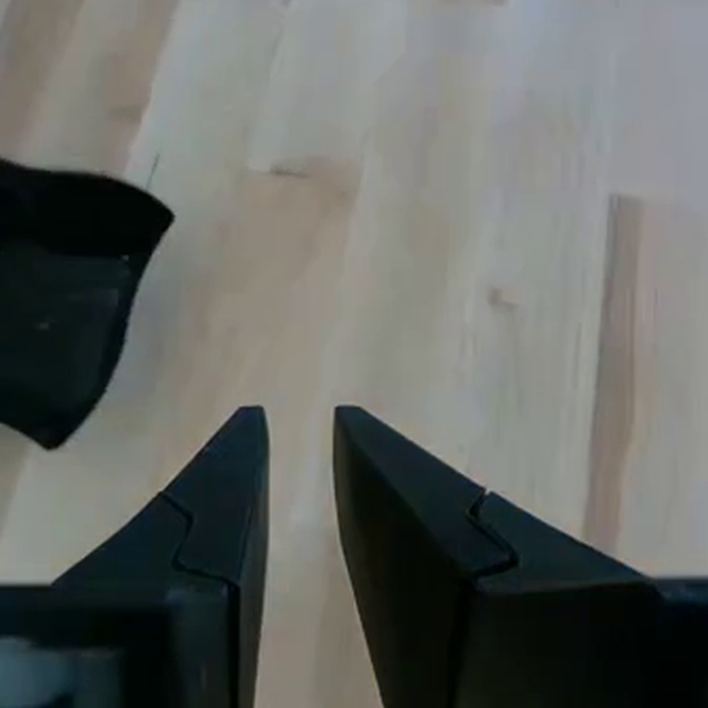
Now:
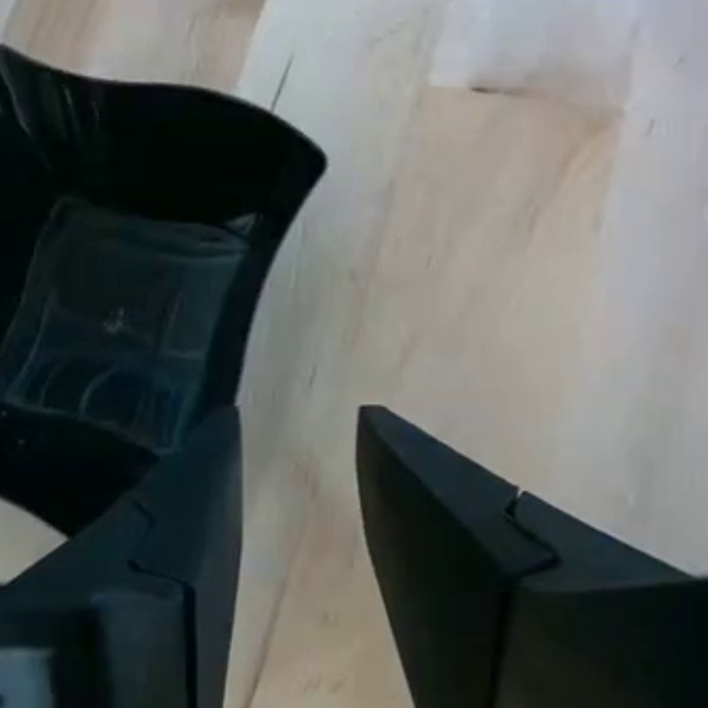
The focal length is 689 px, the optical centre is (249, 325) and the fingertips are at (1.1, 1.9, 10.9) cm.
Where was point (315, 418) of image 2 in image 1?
[173, 379]
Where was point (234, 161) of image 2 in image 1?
[123, 218]
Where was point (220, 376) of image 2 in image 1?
[110, 354]
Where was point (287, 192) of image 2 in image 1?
[152, 237]
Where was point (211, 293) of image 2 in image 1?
[105, 301]
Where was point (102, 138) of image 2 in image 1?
[35, 204]
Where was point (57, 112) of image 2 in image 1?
[8, 189]
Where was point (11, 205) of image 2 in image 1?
out of view
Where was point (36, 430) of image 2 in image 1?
out of view
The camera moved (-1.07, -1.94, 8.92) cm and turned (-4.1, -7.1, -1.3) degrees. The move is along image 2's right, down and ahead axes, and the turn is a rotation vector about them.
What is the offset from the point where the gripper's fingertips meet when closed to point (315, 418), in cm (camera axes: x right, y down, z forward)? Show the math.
Same point in image 1: (173, 379)
Lens distortion: small
Without the rotation = (173, 379) rotated by (4.1, 7.1, 1.3) degrees = (258, 329)
Parallax in y = 329 − 418 = -89 px
Pixels from centre = 329 − 325 = 4 px
Depth = (focal length × move down − pixels from centre × move ahead) / parallax = (689 × (-1.94) − 4 × 8.92) / (-89) = (-1336.66 − 35.68) / (-89) = -1372.34 / (-89) = 15.4 cm
Right of the camera = (x − centre x) × depth / focal length = (315 − 249) × 15.4 / 689 = 1.5 cm
Down from the camera = (y − centre y) × depth / focal length = (418 − 325) × 15.4 / 689 = 2.1 cm
From the fingertips = (right, down, depth) − fingertips = (1.5, 2.1, 15.4) − (1.1, 1.9, 10.9) = (0.4, 0.2, 4.5) cm
Between the fingers? no
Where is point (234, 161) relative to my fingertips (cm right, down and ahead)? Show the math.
Same point in image 1: (123, 218)
Lens distortion: small, but the parallax is too slight for a reliable depth
Depth ≈ 14.8 cm
Right of the camera = (x − centre x) × depth / focal length = (234 − 249) × 14.8 / 689 = -0.3 cm
Down from the camera = (y − centre y) × depth / focal length = (161 − 325) × 14.8 / 689 = -3.5 cm
From the fingertips = (right, down, depth) − fingertips = (-0.3, -3.5, 14.8) − (1.1, 1.9, 10.9) = (-1.4, -5.4, 3.9) cm
Between the fingers? no
